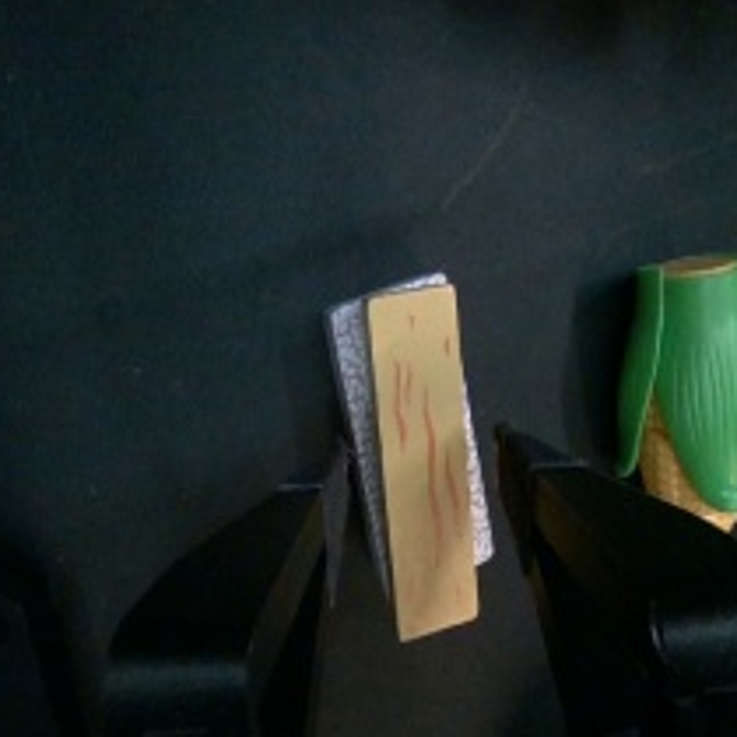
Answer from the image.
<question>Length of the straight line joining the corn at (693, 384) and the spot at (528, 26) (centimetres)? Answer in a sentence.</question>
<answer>That's roughly 11.7 cm.</answer>
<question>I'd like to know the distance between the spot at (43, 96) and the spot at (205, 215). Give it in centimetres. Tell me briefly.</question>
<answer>Looks like 5.7 cm.</answer>
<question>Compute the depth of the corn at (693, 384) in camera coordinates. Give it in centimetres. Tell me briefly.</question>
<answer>18.7 cm, roughly.</answer>
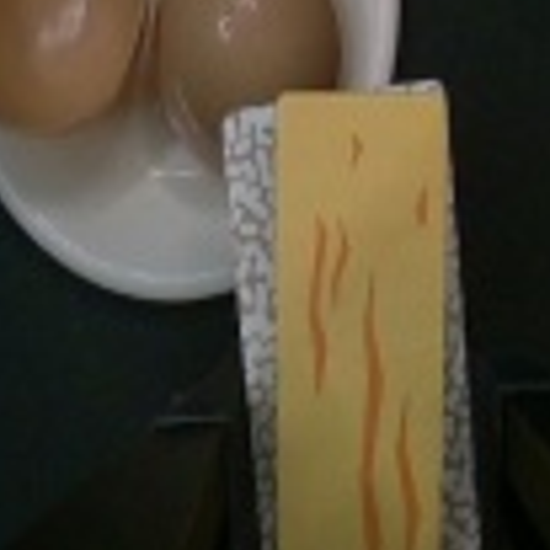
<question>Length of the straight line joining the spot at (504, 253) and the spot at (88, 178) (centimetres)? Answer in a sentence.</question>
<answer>That's roughly 10.3 cm.</answer>
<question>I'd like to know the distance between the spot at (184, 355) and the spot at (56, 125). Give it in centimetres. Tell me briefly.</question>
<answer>Looks like 7.4 cm.</answer>
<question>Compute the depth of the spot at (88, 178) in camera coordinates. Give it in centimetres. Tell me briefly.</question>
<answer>20.0 cm, roughly.</answer>
